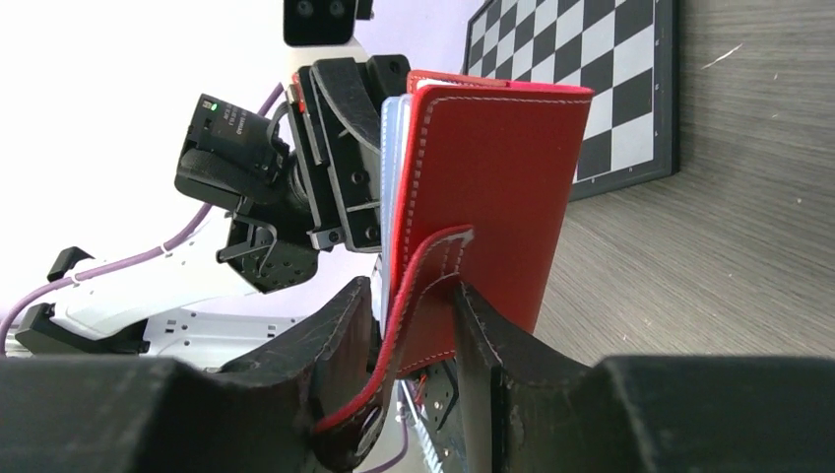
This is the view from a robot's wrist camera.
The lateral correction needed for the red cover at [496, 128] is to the right.
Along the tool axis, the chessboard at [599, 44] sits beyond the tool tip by 0.27 metres.
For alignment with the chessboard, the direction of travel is right.
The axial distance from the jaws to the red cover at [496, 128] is 0.02 metres.
